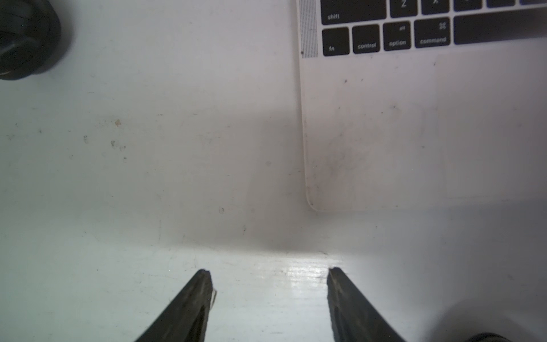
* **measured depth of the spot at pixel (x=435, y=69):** 5 in
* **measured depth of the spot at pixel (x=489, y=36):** 5 in
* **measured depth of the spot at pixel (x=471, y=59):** 5 in
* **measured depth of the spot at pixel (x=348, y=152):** 5 in
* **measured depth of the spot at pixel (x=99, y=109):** 6 in
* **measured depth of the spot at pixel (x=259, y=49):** 5 in
